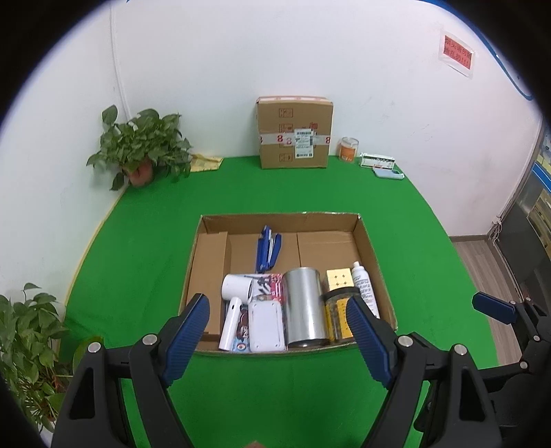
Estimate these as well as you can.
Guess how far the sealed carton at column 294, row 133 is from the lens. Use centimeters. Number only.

73

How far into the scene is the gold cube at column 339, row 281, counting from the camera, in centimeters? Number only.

43

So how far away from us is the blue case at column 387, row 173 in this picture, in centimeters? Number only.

82

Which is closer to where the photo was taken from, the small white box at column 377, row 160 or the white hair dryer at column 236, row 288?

white hair dryer

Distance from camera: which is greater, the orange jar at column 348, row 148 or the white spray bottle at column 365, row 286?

orange jar

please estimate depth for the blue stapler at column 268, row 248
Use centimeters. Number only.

52

